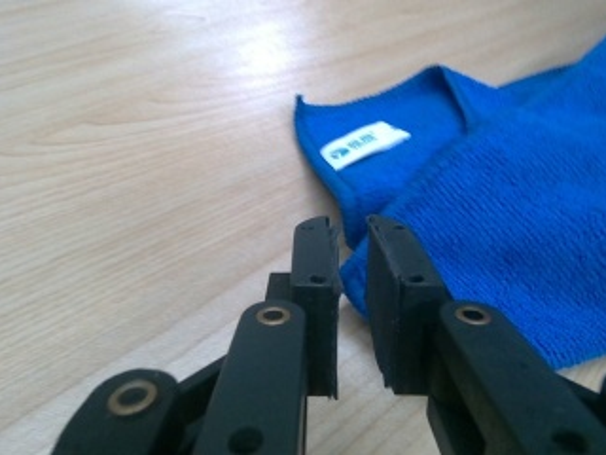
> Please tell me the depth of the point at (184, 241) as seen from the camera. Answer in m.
Depth: 0.154 m.
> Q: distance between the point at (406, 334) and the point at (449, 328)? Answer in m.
I'd say 0.011 m.
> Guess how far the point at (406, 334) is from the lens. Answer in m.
Close to 0.072 m.
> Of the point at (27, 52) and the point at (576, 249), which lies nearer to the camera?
The point at (576, 249) sits closer.
